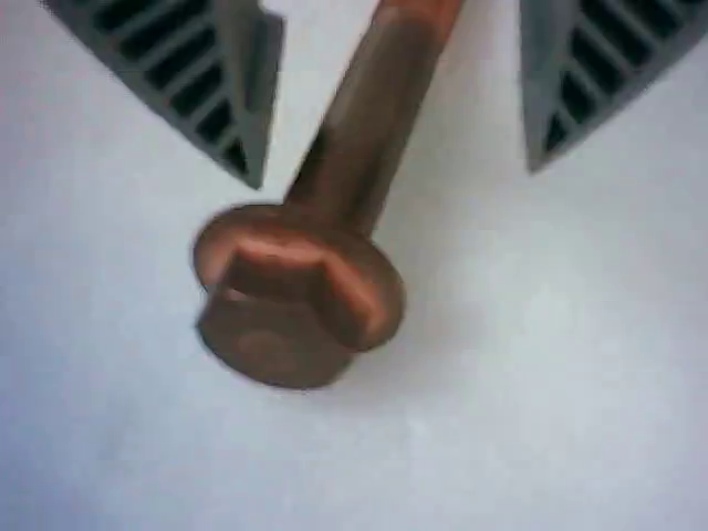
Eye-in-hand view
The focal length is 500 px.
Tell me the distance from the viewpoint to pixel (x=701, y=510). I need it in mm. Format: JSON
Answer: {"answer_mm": 211}
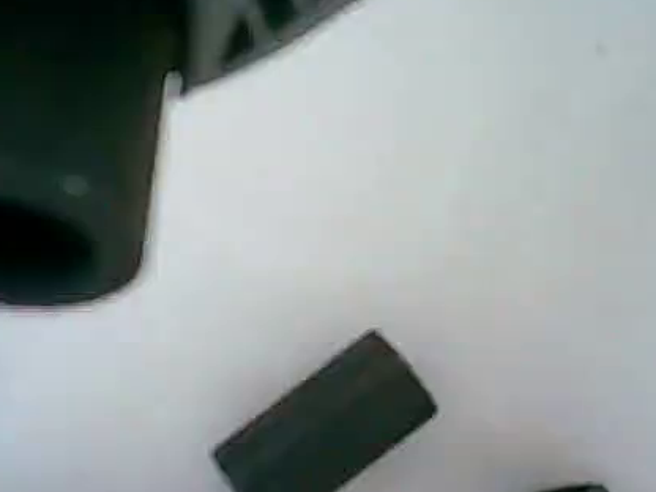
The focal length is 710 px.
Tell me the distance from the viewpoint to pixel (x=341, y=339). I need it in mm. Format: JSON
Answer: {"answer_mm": 273}
